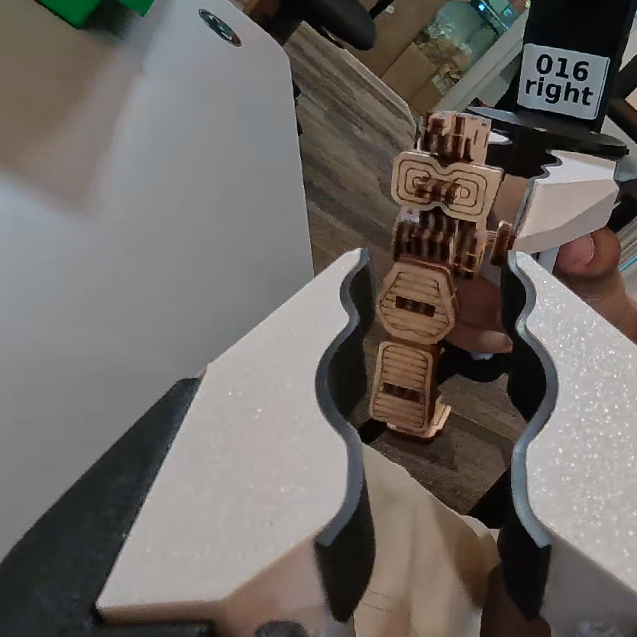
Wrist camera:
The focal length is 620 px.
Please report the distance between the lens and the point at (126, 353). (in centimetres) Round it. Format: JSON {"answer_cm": 21}
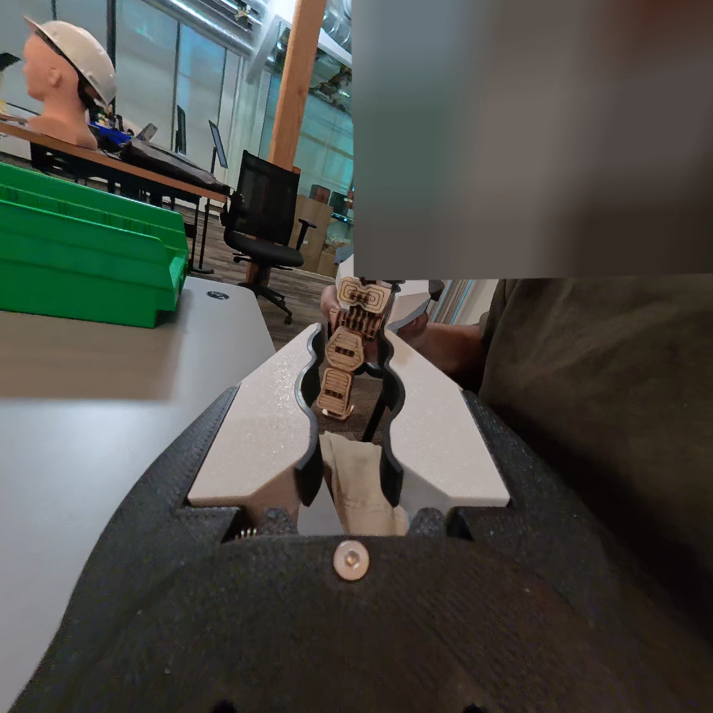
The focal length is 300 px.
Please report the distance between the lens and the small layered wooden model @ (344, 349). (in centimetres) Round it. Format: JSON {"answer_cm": 14}
